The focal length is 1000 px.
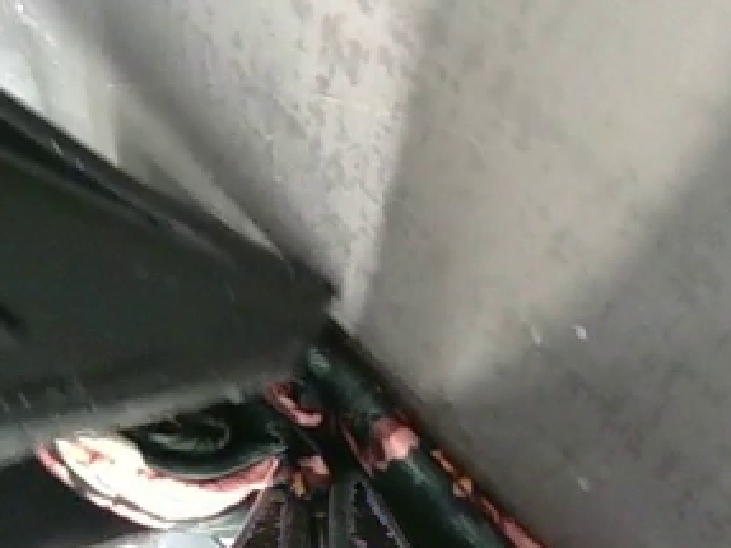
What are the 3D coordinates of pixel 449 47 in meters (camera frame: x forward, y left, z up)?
(0.079, -0.006, 0.017)

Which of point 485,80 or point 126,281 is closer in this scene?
point 485,80

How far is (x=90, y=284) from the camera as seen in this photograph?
0.111 m

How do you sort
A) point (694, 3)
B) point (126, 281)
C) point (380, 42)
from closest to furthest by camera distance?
1. point (694, 3)
2. point (380, 42)
3. point (126, 281)

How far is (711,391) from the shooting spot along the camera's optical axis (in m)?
0.079

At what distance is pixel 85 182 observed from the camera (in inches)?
4.56

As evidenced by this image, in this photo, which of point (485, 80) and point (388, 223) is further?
point (388, 223)

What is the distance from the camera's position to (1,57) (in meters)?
0.163

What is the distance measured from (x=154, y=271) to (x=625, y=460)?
56mm

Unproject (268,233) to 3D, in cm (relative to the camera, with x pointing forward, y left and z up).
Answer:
(12.6, 1.2, 0.5)

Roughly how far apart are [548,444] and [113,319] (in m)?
0.049

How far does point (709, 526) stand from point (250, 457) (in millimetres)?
66

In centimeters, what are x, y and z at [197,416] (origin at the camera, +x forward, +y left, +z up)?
(13.7, 2.3, -2.0)

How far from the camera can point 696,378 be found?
0.080 metres

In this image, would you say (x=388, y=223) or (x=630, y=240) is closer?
(x=630, y=240)

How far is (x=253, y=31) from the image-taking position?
99 millimetres

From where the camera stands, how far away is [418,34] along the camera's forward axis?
0.263 ft

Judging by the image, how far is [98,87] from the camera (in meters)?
0.139

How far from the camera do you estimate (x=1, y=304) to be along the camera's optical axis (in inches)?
4.24

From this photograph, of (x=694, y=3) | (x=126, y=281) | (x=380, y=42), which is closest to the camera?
(x=694, y=3)

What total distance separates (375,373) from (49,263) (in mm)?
42

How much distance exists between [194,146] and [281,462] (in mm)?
44
